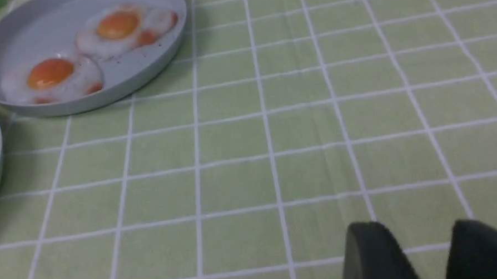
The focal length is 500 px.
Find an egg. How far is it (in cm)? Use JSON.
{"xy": [128, 25], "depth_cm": 43.7}
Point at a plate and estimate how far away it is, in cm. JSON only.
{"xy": [34, 33], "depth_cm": 47.0}
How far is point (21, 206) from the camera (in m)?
0.323
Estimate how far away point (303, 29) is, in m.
0.401
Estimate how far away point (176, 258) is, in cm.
27.5
